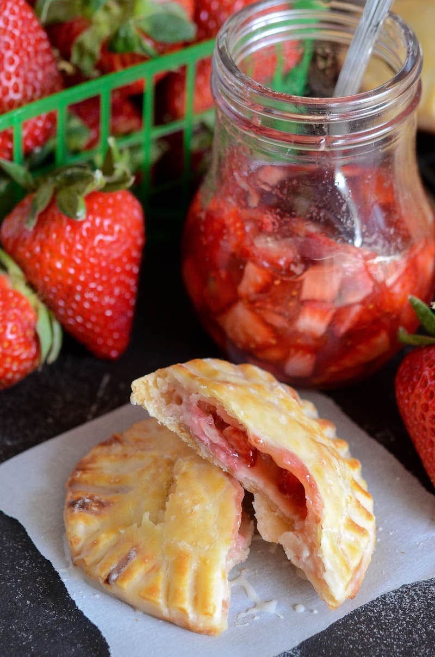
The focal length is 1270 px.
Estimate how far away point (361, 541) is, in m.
0.338
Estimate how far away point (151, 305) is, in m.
0.434
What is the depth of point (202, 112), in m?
0.428
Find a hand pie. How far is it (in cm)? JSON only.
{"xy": [273, 463], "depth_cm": 34.0}
